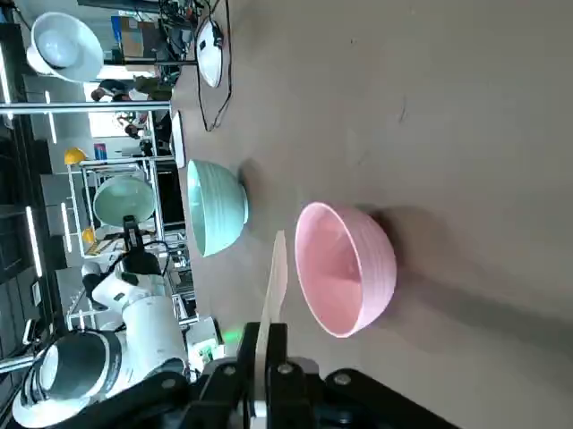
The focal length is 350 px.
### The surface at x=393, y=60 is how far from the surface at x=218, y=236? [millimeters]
Approx. 457 millimeters

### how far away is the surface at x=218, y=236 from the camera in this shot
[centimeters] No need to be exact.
Approx. 65 centimeters

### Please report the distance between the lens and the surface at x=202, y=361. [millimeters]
Approx. 1207 millimeters

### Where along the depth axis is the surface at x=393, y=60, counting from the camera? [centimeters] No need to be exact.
Approx. 28 centimeters

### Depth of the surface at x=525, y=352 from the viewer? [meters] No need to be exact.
Approx. 0.20 meters

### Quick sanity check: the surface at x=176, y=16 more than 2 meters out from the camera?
No

